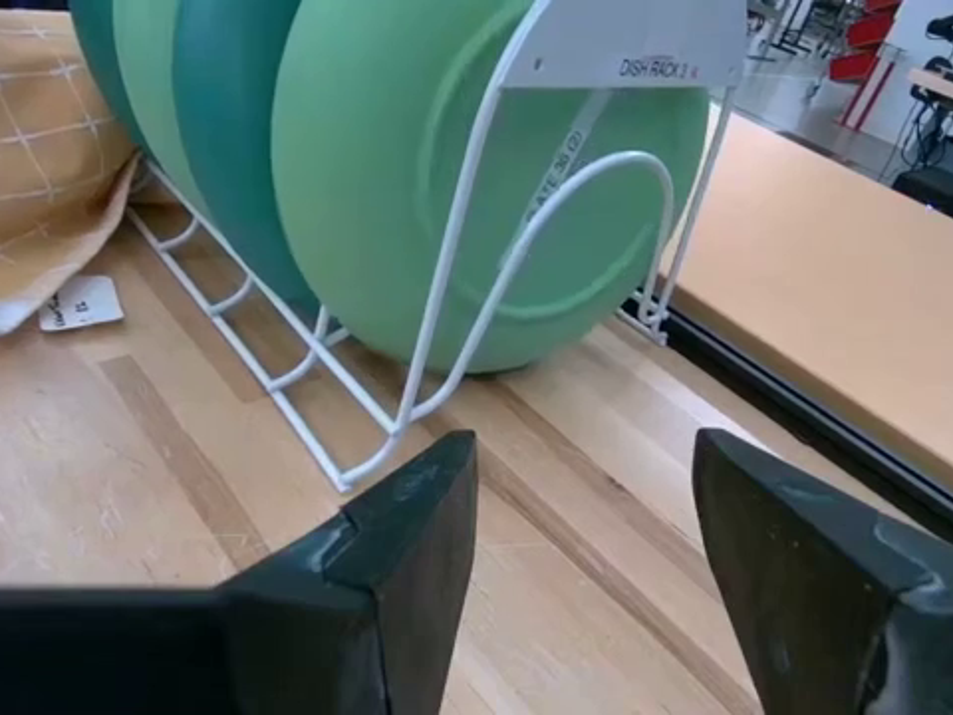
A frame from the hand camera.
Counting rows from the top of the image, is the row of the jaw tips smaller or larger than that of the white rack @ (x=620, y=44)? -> The row number is larger for the jaw tips.
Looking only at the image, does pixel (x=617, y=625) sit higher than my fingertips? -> No.
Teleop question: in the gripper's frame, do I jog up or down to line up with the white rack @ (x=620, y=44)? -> Shift up.
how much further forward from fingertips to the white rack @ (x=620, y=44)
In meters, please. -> Estimated 0.172 meters.
